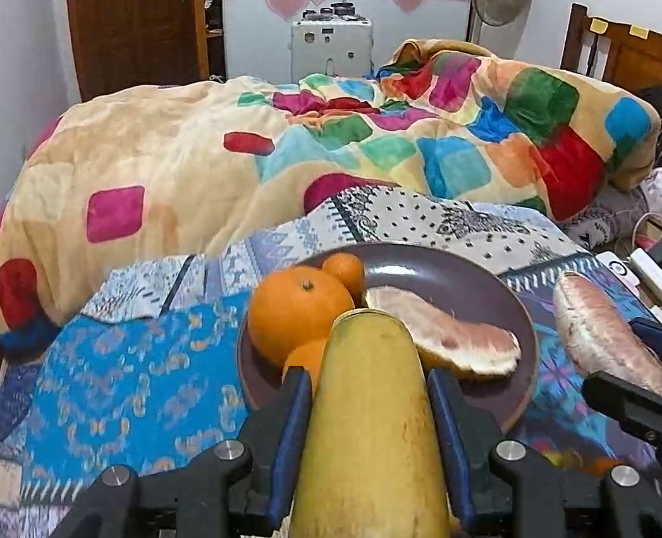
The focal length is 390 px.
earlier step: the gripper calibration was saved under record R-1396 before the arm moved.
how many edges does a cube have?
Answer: 12 edges
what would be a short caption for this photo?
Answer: robot gripper near a plate of fruit
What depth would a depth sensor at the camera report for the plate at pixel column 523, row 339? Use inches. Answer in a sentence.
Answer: I'd estimate 9.0 in.
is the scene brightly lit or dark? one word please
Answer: bright
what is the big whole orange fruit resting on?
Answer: the orange fruit is sitting on the dark round plate.
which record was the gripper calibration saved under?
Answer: record R-1396
